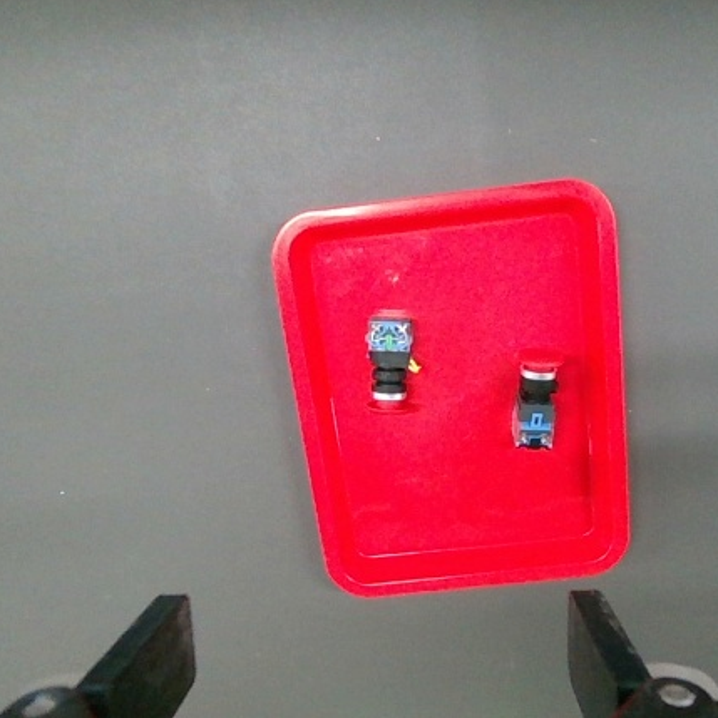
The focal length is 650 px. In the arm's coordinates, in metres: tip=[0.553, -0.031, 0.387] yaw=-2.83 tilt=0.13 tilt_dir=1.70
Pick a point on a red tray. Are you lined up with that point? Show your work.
Red tray: pixel (430, 501)
Going straight down, the gripper lands at: (422, 362)
Gap right in the image ~ 0.005 m
Gap up in the image ~ -0.127 m
Image right, in the arm's axes = (cos(yaw), sin(yaw)) = (cos(-2.83), sin(-2.83)) = (-0.952, -0.307)
Image up, in the arm's axes = (-sin(yaw), cos(yaw)) = (0.307, -0.952)
Move = gap right * image right + gap up * image up = 0.005 * (-0.952, -0.307) + (-0.127) * (0.307, -0.952) = (-0.044, 0.119) m
Target = tip + move = (0.553, -0.031) + (-0.044, 0.119) = (0.509, 0.088) m
Length of the move = sqrt((-0.044)**2 + 0.119**2) = 0.127 m
Lined up (within 0.02 m)? 0.127 >= 0.02, so no
